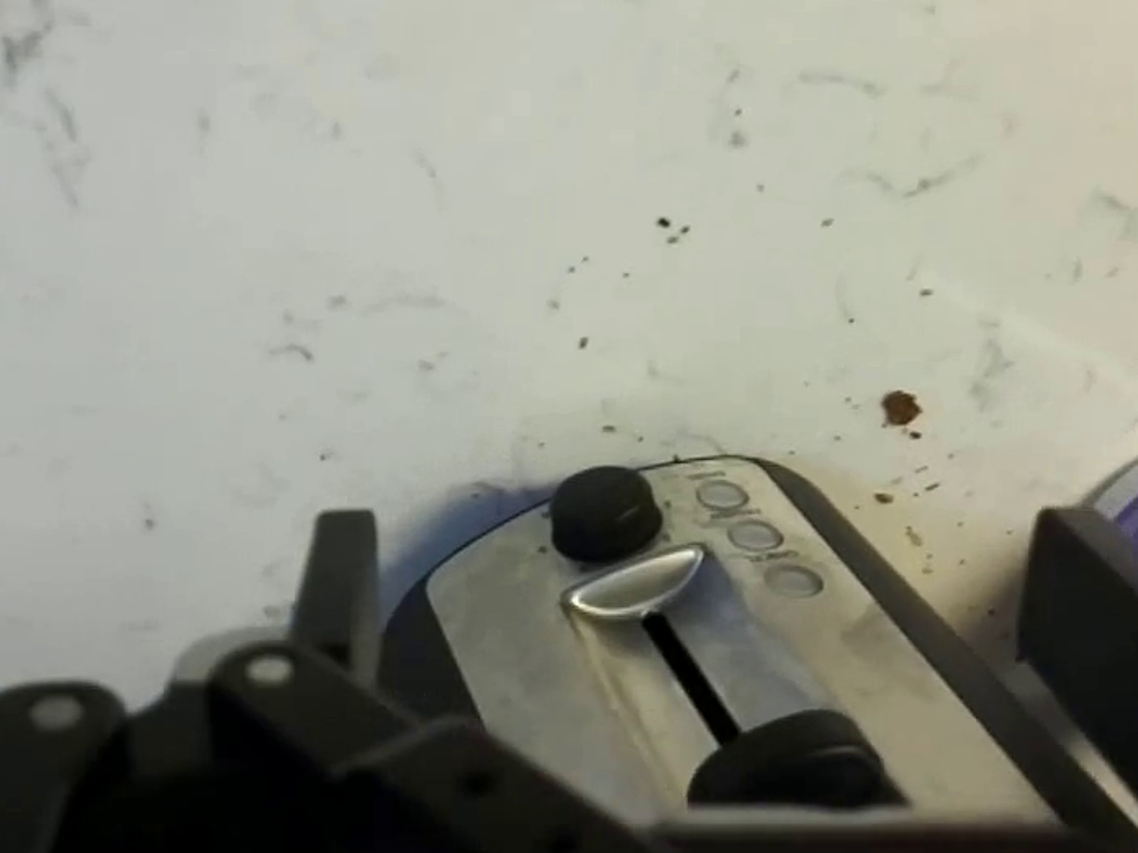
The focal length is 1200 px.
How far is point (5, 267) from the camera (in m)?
0.287
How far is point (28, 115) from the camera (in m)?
0.273
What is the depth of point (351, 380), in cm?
32.2
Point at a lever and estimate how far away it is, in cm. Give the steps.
Position in the image: (798, 760)
Edges: (707, 756), (882, 760)
Apparent size = sqrt((882 - 707)^2 + (760 - 756)^2) = 175 px
Actual size ≈ 3.3 cm
Depth = focal length * actual size / apparent size = 1200 * 3.3 / 175 = 22.6 cm
